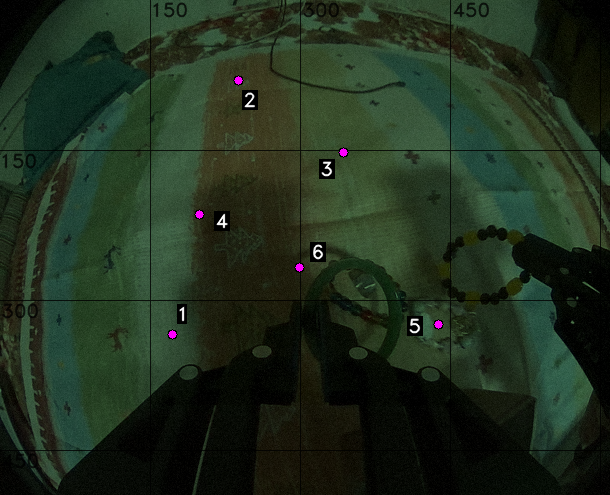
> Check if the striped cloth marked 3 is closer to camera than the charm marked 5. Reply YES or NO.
NO
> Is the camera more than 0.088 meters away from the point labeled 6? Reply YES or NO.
YES
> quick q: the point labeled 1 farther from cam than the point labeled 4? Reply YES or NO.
NO
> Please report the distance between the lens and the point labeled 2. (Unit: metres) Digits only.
0.283
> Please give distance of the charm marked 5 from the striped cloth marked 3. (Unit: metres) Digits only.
0.188
